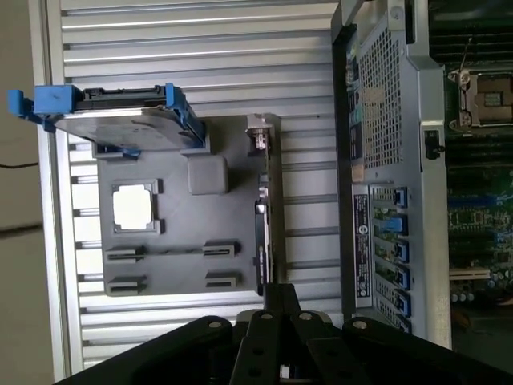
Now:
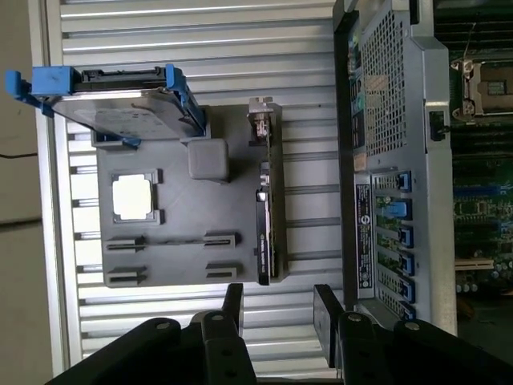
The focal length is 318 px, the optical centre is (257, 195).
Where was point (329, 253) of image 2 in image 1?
[327, 262]
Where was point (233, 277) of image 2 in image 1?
[232, 286]
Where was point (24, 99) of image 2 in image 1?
[26, 116]
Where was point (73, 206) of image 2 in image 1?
[74, 215]
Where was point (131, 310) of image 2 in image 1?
[132, 318]
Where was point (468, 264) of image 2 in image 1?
[465, 273]
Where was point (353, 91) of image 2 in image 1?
[351, 103]
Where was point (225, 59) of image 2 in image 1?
[225, 70]
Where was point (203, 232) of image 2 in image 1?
[202, 241]
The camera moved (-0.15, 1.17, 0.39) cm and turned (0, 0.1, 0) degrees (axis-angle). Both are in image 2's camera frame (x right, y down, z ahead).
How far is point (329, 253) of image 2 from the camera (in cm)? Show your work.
In image 1: (327, 262)
Lens distortion: small
With the camera's turn undone = (327, 262) rotated by (0, -0.1, 0) degrees = (326, 262)
Shift in y = 262 - 253 = 9 px, too small to triangulate
Depth by eye ≈ 37.8 cm
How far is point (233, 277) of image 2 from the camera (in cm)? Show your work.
In image 1: (232, 286)
Lens distortion: small
With the camera's turn undone = (232, 286) rotated by (0, -0.1, 0) degrees = (231, 286)
Shift in y = 286 - 277 = 9 px, too small to triangulate
Depth by eye ≈ 35.0 cm
